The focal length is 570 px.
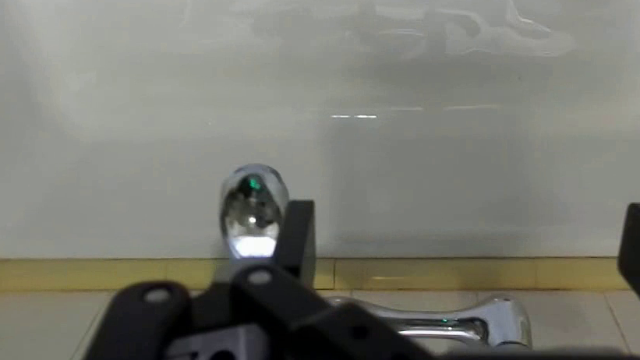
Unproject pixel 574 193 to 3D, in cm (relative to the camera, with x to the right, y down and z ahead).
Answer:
(25.1, 1.4, 54.8)

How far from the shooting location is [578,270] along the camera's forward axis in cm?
50.6

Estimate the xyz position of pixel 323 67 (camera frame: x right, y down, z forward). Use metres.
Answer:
(0.005, -0.118, 0.596)

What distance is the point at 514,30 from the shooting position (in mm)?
554

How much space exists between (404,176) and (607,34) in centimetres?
24.6

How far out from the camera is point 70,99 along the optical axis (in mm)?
639

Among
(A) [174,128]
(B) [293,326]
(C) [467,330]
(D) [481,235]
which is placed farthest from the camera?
(A) [174,128]

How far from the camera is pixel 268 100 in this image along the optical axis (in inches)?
24.58

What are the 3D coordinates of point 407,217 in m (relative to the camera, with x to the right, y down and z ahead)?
(0.085, 0.037, 0.551)

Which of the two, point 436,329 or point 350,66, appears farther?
point 350,66

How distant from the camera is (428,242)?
0.54 meters

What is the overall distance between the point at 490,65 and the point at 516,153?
0.10 m

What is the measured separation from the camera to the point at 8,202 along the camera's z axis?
573 millimetres

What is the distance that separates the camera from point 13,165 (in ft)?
1.94

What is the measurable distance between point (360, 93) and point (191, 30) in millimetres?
186

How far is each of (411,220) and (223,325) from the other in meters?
0.45

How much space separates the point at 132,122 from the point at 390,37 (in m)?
0.30

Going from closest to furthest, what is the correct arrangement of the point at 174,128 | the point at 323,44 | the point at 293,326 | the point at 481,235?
the point at 293,326 < the point at 481,235 < the point at 323,44 < the point at 174,128

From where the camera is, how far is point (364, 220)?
551 millimetres

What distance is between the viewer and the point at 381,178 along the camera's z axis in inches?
23.30

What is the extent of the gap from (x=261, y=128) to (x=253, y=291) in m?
0.54

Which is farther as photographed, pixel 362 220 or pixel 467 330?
pixel 362 220

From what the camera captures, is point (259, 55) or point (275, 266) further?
point (259, 55)
